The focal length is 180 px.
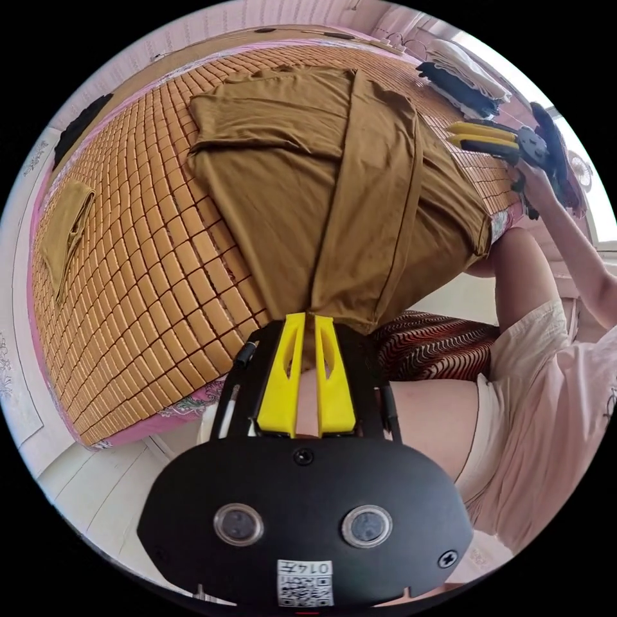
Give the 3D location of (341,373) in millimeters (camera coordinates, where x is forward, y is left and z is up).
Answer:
(80, -14, -27)

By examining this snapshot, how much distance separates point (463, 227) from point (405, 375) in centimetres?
30.9

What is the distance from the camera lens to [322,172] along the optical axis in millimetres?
202

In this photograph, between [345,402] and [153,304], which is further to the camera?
[153,304]

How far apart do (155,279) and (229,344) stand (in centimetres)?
13.7

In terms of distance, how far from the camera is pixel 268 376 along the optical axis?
0.077 m

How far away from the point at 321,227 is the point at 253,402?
0.671 feet

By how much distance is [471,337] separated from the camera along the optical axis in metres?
0.328

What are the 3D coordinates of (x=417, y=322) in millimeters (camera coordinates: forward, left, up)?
(499, -326, -23)

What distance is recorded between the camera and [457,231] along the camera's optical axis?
233 millimetres

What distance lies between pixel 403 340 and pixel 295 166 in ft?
1.384

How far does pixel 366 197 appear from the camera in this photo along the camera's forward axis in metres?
0.213

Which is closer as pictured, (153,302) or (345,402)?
(345,402)

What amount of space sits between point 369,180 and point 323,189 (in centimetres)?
7.5

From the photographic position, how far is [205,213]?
0.188 metres

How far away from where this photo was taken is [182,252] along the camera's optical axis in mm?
188

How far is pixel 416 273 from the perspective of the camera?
235 mm

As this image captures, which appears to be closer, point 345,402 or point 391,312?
point 345,402

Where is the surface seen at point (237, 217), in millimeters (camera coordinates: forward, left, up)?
(193, 90, 119)

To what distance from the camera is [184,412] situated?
0.221 meters

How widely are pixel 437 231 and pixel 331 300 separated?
20.8 centimetres
